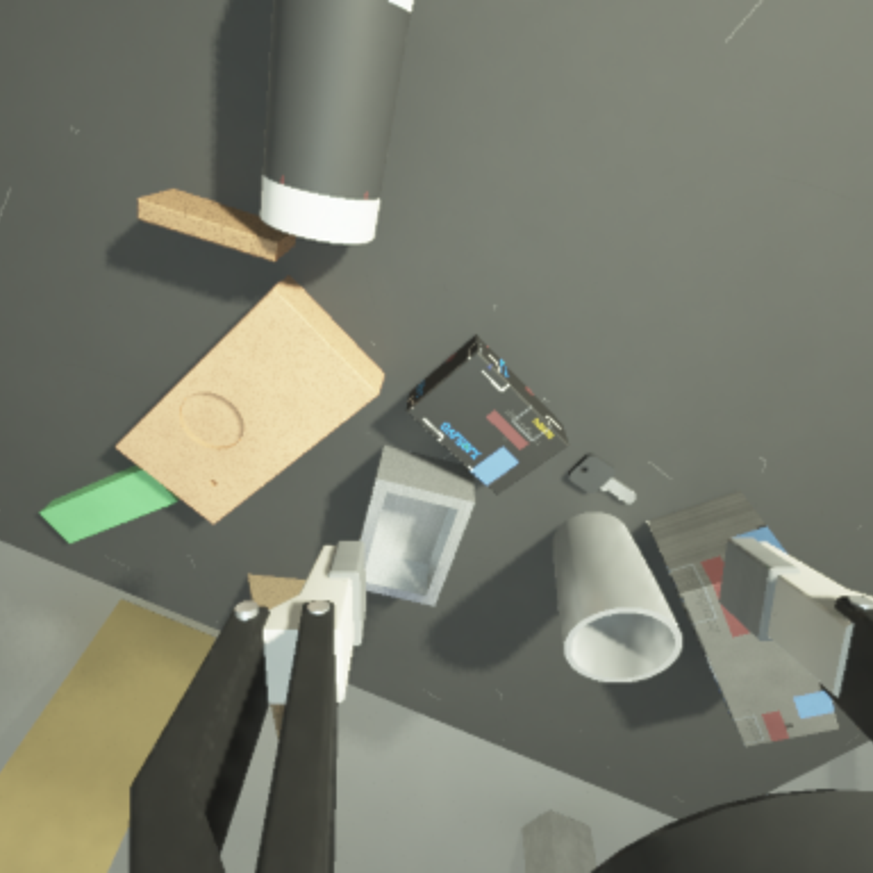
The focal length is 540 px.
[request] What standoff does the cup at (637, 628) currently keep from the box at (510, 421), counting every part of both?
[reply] 5.1 cm
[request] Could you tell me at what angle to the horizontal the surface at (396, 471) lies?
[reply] 89 degrees
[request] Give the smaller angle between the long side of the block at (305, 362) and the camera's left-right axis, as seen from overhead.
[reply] 40 degrees
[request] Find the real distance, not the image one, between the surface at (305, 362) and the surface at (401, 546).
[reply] 13.1 cm
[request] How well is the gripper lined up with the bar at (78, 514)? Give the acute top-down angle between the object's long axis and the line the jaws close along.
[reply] 26 degrees
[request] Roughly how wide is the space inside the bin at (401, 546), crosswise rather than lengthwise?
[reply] 3.7 cm
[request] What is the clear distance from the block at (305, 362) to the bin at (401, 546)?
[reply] 3.1 cm
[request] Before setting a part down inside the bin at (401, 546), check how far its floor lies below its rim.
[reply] 2.5 cm
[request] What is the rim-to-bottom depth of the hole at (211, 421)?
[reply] 0.4 cm
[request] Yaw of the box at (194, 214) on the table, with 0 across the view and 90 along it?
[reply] 18 degrees
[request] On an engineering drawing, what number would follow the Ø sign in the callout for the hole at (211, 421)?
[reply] 3.2 cm
